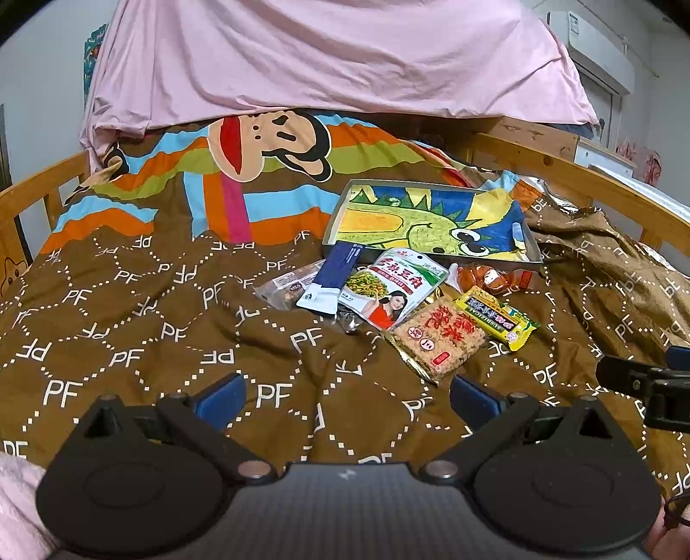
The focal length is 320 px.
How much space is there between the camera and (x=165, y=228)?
17.66 inches

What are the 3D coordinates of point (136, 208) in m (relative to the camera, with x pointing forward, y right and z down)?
(0.470, -0.386, -0.164)

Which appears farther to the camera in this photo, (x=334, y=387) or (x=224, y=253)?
(x=224, y=253)

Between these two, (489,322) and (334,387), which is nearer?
(334,387)

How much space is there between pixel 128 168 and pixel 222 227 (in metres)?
0.38

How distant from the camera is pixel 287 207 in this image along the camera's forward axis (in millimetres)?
578

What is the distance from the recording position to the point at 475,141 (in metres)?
0.82

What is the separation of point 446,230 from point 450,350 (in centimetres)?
30.7

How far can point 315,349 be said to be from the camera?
0.29 m

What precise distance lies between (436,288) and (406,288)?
0.146 ft

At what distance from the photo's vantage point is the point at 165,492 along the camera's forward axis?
0.150 ft

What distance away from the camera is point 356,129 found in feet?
2.37

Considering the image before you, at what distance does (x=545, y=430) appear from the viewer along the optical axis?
0.08 metres

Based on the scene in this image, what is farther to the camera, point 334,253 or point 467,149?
point 467,149

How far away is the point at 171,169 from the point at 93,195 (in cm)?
17.9

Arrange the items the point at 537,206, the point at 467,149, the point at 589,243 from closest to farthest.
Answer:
the point at 589,243 → the point at 537,206 → the point at 467,149

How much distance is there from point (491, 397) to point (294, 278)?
1.035 feet

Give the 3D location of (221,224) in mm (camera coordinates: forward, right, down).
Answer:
(539, -231, -135)

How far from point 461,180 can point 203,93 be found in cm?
71.2

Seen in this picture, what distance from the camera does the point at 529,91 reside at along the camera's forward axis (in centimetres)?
67.0

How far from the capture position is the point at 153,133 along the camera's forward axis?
2.166 feet

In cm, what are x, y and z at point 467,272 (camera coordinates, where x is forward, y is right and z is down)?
(43.5, 17.0, -3.8)

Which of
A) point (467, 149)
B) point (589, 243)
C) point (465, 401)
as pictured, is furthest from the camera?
point (467, 149)
